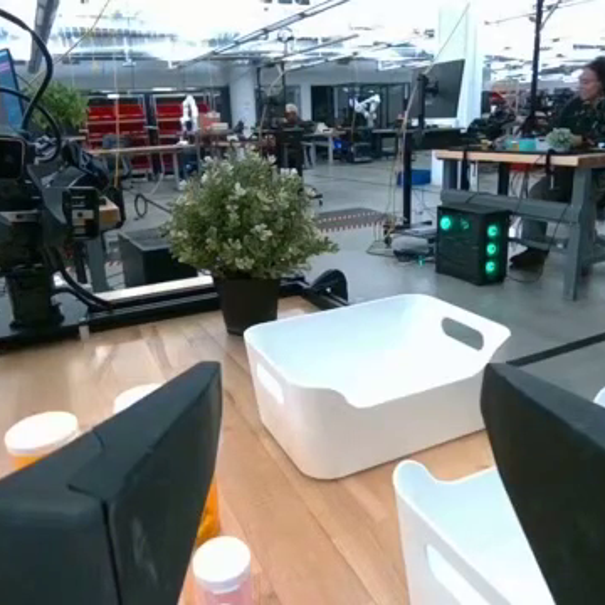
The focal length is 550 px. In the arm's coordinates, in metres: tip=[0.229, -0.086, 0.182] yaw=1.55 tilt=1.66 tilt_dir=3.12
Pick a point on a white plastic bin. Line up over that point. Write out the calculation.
White plastic bin: pixel (365, 377)
Spot straight below the gripper: below the image
Offset right in the image: about 0.035 m
Offset up in the image: about 0.393 m
Image right, in the arm's axes = (cos(yaw), sin(yaw)) = (cos(1.55), sin(1.55)) = (0.021, 1.000)
Image up, in the arm's axes = (-sin(yaw), cos(yaw)) = (-1.000, 0.021)
Move = offset right * image right + offset up * image up = 0.035 * (0.021, 1.000) + 0.393 * (-1.000, 0.021) = (-0.392, 0.043) m
Target = tip + move = (0.229, -0.086) + (-0.392, 0.043) = (-0.163, -0.043) m
Length of the move = sqrt((-0.392)^2 + 0.043^2) = 0.394 m
Lined up before moving (within 0.02 m)? 0.394 >= 0.02, so no
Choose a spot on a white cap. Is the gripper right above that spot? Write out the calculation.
White cap: pixel (220, 560)
Spot straight below the gripper: below the image
Offset right in the image: about -0.057 m
Offset up in the image: about 0.104 m
Image right, in the arm's axes = (cos(yaw), sin(yaw)) = (cos(1.55), sin(1.55)) = (0.021, 1.000)
Image up, in the arm's axes = (-sin(yaw), cos(yaw)) = (-1.000, 0.021)
Move = offset right * image right + offset up * image up = -0.057 * (0.021, 1.000) + 0.104 * (-1.000, 0.021) = (-0.105, -0.055) m
Target = tip + move = (0.229, -0.086) + (-0.105, -0.055) = (0.124, -0.141) m
Length of the move = sqrt((-0.105)^2 + (-0.055)^2) = 0.119 m
Lined up (within 0.02 m)? 0.119 >= 0.02, so no
